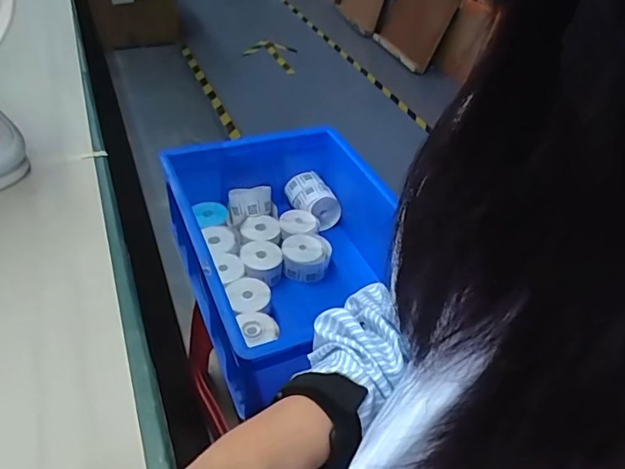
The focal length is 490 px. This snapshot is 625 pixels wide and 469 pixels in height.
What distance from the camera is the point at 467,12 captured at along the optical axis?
2285 millimetres

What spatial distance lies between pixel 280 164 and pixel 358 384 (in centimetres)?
58.5

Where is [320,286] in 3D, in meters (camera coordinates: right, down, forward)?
(0.013, 0.083, 0.785)

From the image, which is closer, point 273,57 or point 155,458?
point 155,458

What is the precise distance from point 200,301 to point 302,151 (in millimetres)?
307

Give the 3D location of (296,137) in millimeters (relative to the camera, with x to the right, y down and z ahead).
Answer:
(-27, -164, 833)

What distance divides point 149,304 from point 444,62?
1807 mm

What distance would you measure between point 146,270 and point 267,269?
65.6 centimetres

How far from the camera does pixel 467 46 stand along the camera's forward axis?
2281 mm

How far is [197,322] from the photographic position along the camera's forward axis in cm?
95.2

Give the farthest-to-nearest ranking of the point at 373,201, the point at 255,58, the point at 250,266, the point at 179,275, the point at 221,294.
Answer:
1. the point at 255,58
2. the point at 179,275
3. the point at 373,201
4. the point at 250,266
5. the point at 221,294

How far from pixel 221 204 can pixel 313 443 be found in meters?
0.599

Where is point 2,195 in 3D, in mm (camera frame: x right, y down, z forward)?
(-295, -37, 468)

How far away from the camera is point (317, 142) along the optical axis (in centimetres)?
86.4

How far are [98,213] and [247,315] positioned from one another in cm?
25.1

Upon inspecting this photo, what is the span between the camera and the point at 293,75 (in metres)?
2.495

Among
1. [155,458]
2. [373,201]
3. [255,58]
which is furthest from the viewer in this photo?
[255,58]

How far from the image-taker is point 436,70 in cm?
241.4

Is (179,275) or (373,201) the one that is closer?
(373,201)

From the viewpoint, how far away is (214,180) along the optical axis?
81.7 cm

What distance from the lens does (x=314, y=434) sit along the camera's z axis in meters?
0.290

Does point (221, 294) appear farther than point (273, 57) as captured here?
No

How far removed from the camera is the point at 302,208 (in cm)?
84.8
